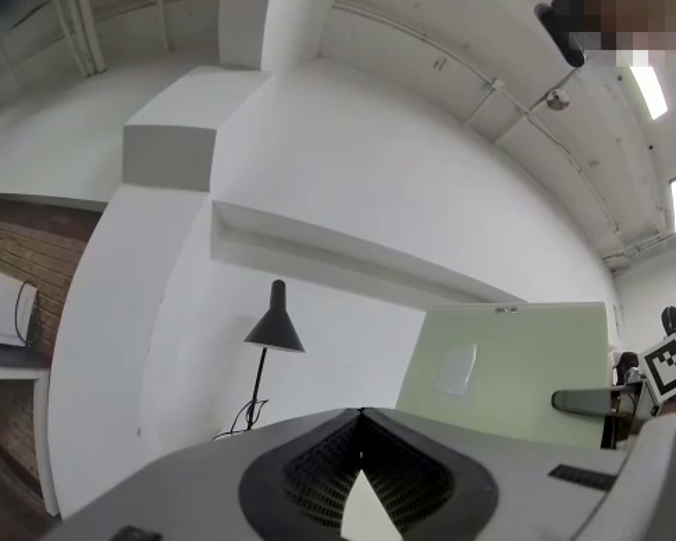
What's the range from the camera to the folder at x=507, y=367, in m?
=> 0.243 meters
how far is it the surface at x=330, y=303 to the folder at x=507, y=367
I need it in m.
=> 0.647 meters
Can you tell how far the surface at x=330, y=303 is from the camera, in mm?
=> 821 millimeters
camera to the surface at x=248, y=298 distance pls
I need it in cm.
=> 75.6 centimeters
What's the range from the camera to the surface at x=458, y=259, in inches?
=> 34.6 inches
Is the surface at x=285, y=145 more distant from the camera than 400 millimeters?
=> yes
